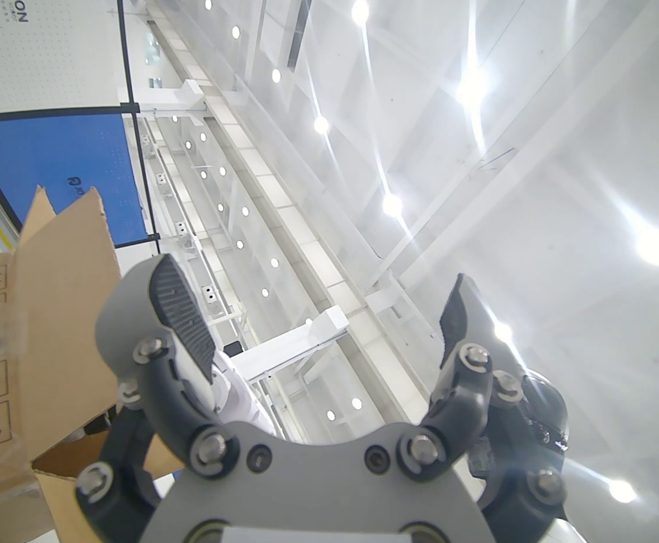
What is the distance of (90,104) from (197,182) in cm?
562.4

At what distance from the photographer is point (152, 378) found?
0.070m

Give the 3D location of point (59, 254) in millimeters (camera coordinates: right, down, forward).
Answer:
(-266, -16, 253)

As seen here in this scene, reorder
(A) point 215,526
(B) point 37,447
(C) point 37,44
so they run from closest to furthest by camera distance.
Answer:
(A) point 215,526 < (B) point 37,447 < (C) point 37,44

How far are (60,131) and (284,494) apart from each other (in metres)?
2.751

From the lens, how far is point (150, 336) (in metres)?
0.078

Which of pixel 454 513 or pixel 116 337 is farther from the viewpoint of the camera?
pixel 116 337

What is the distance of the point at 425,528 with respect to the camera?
5.2 centimetres

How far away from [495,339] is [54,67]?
263.6 cm

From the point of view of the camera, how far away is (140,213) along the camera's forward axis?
254.6 cm

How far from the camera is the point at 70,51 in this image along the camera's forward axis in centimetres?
149.7

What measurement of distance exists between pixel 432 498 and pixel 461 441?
0.015 m

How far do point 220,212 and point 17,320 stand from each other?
288.53 inches

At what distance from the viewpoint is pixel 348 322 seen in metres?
4.390

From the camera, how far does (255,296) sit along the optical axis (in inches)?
258.75

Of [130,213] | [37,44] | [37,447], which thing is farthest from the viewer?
[130,213]

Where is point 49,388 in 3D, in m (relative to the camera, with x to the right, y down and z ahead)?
(-0.221, 0.093, 0.202)

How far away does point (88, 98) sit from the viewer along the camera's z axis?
1737 mm

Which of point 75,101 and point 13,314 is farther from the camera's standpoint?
point 75,101

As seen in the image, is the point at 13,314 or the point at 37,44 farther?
the point at 37,44

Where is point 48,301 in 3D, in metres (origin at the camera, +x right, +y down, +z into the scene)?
(-0.256, 0.028, 0.235)

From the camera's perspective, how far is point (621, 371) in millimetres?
2303

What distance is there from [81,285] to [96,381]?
0.305ft
